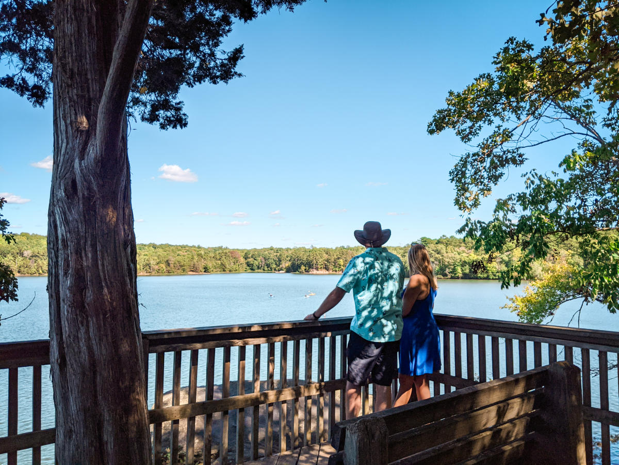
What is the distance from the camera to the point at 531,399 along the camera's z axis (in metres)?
1.41

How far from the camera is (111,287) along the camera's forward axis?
2.26 metres

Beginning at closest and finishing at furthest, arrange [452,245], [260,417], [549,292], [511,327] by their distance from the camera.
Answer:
[511,327] < [260,417] < [549,292] < [452,245]

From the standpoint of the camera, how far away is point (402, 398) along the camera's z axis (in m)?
3.05

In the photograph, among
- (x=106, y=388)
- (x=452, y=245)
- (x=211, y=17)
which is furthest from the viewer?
(x=452, y=245)

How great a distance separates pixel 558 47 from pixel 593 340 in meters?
5.65

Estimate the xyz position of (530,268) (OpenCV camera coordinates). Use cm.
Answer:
(362, 60, 720)

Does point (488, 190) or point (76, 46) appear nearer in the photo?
point (76, 46)

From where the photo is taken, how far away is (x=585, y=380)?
8.23ft

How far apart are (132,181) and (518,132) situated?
704cm

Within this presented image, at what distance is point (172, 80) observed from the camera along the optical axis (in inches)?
180

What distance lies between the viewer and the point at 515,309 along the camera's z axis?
39.0 ft

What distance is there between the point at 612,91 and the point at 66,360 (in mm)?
4822

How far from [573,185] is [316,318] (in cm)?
666

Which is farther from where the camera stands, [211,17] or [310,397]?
[211,17]

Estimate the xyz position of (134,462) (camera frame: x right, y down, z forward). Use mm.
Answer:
(-889, 1164, 2232)

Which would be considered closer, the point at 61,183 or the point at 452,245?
the point at 61,183

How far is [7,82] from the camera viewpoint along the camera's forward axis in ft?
14.4

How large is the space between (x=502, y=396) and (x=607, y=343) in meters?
1.48

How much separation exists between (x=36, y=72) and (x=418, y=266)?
4.11m

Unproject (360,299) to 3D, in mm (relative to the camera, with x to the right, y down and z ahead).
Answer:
(327, 426, 2805)

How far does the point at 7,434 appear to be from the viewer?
2.06 m

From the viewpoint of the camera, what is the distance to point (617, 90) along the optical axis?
3527 mm
